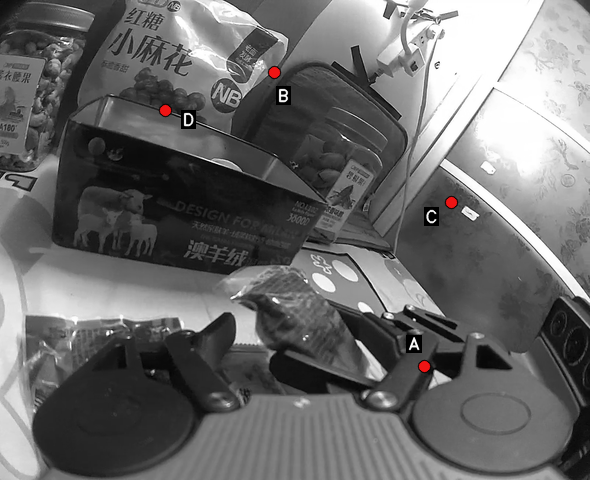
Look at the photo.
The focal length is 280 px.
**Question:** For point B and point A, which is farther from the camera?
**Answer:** point B

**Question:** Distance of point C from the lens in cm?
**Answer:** 56.2 cm

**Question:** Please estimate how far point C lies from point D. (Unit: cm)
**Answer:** 59.1 cm

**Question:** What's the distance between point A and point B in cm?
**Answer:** 41.2 cm

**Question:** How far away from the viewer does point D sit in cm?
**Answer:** 21.8 cm

